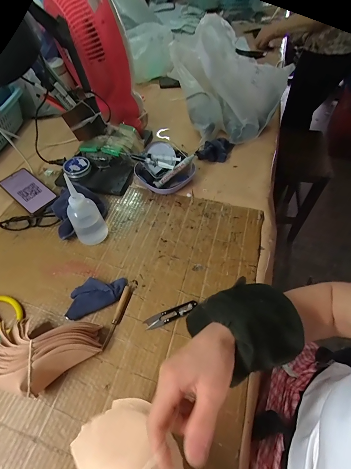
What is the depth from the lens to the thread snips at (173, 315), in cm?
46.3
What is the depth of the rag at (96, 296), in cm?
48.1
